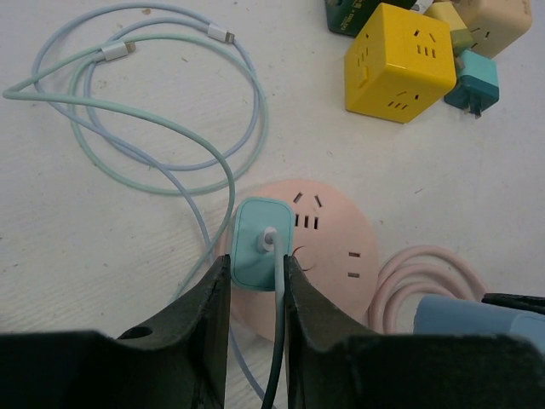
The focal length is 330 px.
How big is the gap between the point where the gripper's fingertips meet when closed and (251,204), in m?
0.026

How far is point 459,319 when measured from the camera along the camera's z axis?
118mm

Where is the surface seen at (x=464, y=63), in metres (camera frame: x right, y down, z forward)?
(0.167, -0.129, 0.294)

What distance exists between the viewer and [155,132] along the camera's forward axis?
8.78 inches

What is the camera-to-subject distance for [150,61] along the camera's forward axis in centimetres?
23.6

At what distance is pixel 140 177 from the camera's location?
213mm

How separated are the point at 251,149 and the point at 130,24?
0.418 feet

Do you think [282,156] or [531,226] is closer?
[282,156]

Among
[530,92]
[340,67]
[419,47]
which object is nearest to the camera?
[419,47]

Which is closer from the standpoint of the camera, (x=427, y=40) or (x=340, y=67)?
(x=427, y=40)

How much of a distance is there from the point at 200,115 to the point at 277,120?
0.187ft

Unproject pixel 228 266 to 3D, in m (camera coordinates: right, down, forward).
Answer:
(-0.020, 0.024, 0.133)

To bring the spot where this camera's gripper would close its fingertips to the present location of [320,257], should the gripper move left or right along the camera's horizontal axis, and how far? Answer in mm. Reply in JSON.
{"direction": "right", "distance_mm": 34}

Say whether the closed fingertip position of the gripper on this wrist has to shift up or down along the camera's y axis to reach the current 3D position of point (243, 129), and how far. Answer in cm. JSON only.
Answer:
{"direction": "up", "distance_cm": 8.1}

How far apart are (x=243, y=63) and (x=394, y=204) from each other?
160mm

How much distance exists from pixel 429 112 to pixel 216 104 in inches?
7.59

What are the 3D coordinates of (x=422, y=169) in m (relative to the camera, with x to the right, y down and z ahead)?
(0.123, -0.032, 0.281)

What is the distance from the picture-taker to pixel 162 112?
0.749ft

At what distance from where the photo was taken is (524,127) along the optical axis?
333mm

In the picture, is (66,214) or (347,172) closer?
(66,214)

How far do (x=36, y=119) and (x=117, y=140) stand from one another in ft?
0.158

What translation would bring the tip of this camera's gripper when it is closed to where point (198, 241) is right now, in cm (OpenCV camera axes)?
(-4.2, -0.2, 6.4)

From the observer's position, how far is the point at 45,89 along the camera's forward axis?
21.0 cm

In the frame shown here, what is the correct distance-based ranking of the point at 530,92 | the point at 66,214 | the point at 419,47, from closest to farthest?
the point at 66,214, the point at 419,47, the point at 530,92

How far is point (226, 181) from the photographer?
0.228 metres

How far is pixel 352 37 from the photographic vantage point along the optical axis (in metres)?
0.298
